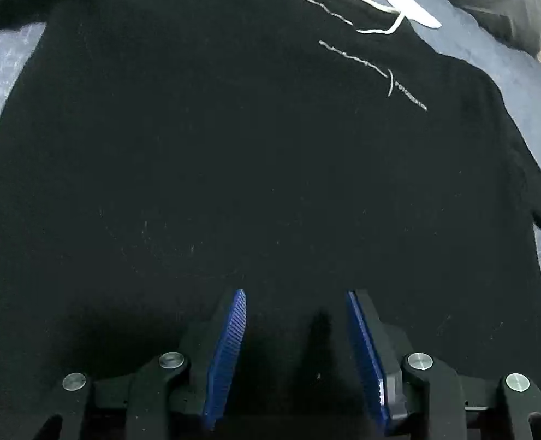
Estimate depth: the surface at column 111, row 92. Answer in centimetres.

14.3 cm

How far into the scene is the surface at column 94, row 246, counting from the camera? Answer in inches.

4.7 in

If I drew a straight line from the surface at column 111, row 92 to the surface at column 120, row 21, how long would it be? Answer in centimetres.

5.2 cm

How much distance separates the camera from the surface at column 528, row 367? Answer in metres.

0.196 m

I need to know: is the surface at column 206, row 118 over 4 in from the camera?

yes

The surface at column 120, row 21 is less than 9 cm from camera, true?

no

